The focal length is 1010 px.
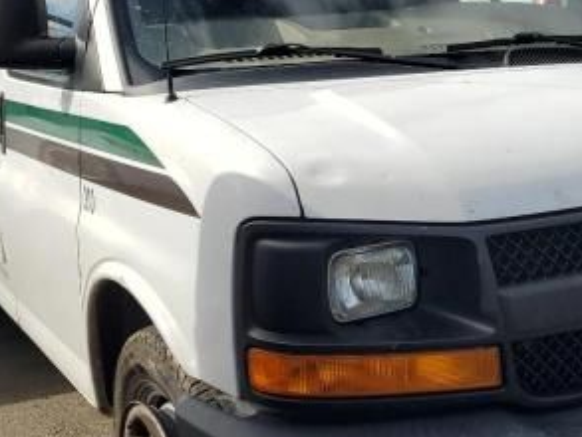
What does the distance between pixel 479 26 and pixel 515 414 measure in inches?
58.5

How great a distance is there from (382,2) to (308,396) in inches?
60.8

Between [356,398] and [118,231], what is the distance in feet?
3.37

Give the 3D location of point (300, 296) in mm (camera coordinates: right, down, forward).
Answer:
(21, 158, 2045)

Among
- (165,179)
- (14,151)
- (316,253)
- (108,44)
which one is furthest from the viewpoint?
(14,151)

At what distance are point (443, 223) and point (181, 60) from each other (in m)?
1.09

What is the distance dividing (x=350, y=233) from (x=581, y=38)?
162 centimetres

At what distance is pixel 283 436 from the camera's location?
2.06 meters

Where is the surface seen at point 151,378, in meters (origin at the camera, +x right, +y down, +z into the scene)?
(-0.35, 0.40, 2.63)

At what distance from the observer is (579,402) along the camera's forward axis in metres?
2.17

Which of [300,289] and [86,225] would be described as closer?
[300,289]

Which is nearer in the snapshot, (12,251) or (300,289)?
(300,289)

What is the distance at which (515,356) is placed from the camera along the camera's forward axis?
2106 mm

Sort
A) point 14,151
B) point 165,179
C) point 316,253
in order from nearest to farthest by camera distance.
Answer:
point 316,253, point 165,179, point 14,151

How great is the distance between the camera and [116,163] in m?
2.83

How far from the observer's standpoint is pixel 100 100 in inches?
116

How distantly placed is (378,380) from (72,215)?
1.50m

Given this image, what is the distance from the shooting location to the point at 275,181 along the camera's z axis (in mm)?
2074

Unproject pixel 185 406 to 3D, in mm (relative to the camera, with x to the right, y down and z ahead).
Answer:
(-228, 414, 2275)

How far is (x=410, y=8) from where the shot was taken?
3.21m

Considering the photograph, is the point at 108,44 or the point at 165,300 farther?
the point at 108,44

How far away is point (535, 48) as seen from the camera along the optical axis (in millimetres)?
3045

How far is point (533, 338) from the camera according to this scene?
2.11 meters
